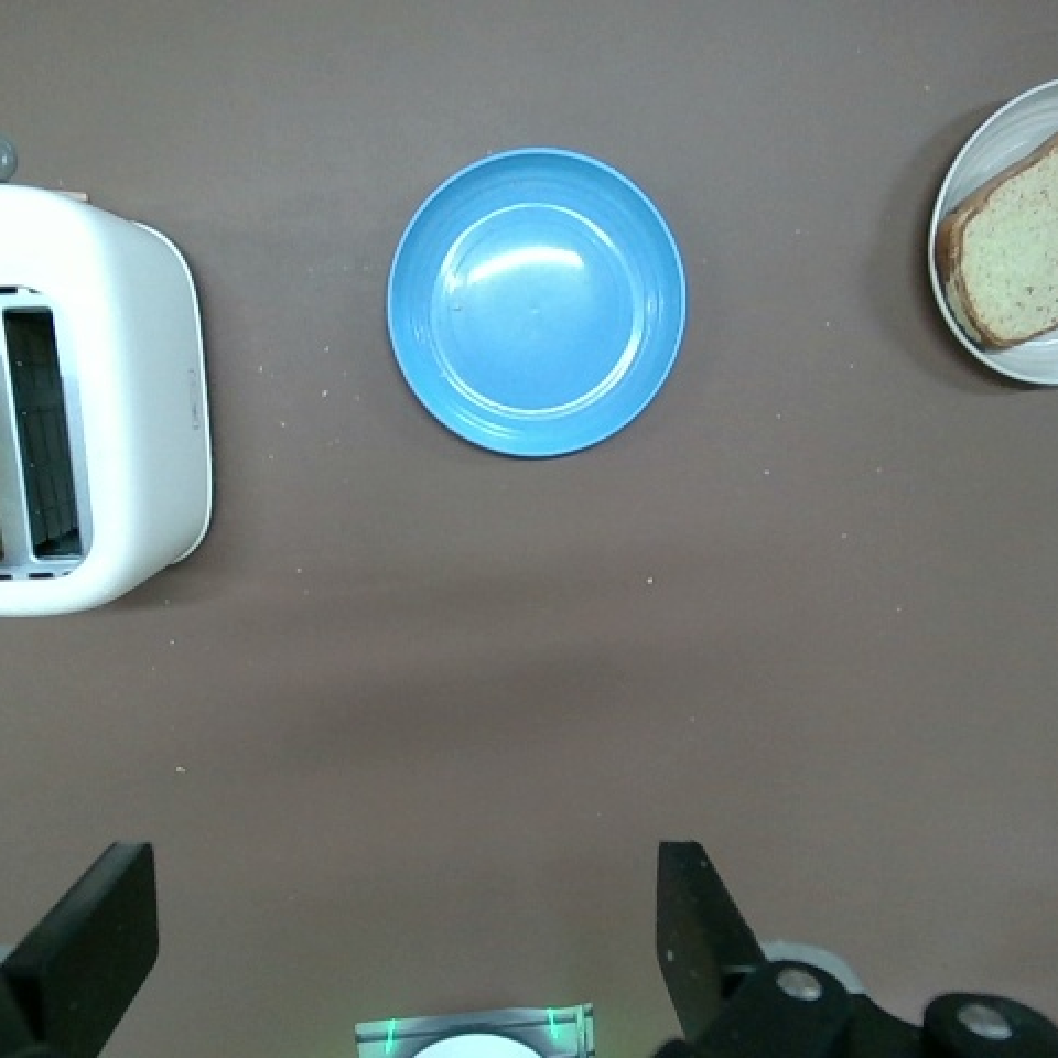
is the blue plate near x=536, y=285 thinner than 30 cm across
yes
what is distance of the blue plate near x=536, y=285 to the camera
58.1 cm
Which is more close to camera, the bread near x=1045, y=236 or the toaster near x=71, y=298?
the toaster
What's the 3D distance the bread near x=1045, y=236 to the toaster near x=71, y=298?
60.6 cm
